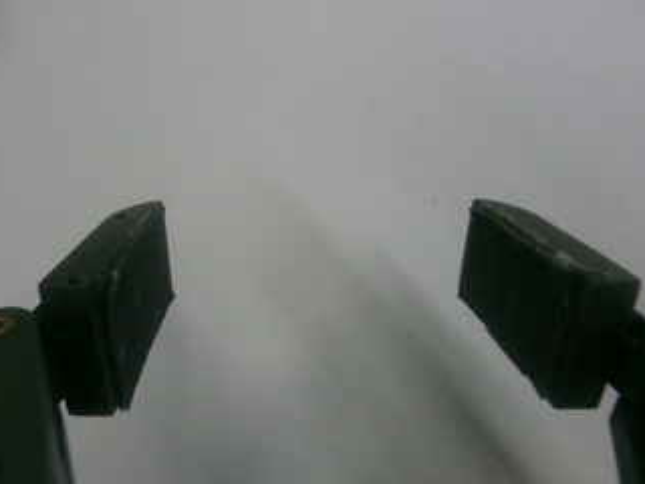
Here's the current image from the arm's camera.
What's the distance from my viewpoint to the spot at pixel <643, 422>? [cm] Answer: 6.7 cm.
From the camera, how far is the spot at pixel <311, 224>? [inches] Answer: 5.8 in.
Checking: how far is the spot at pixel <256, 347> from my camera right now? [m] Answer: 0.132 m.
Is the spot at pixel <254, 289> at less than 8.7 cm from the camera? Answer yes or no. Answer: No.
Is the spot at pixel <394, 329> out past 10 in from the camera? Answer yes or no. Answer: No.
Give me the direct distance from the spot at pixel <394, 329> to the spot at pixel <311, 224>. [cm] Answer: 4.4 cm.
